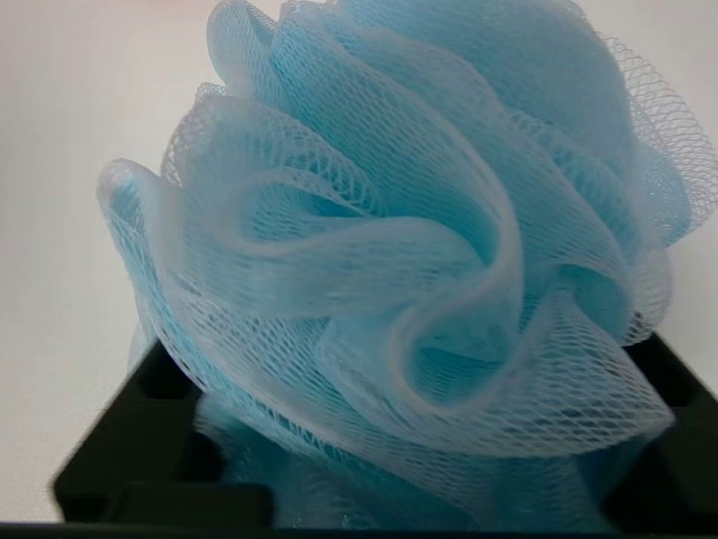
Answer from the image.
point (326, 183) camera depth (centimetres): 8
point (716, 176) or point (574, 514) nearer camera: point (574, 514)
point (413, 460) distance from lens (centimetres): 7
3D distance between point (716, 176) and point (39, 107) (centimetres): 25
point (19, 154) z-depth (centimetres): 17
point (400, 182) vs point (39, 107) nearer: point (400, 182)
